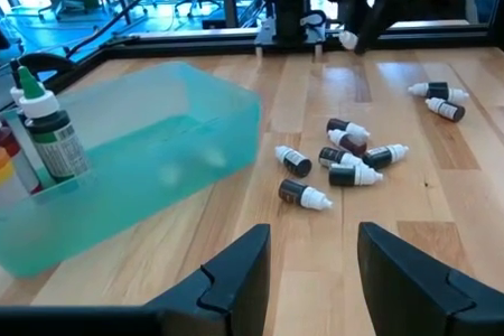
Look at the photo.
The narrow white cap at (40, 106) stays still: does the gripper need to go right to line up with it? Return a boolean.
False
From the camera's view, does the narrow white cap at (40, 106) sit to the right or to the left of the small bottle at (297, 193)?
Left
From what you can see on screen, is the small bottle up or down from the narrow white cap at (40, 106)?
Down
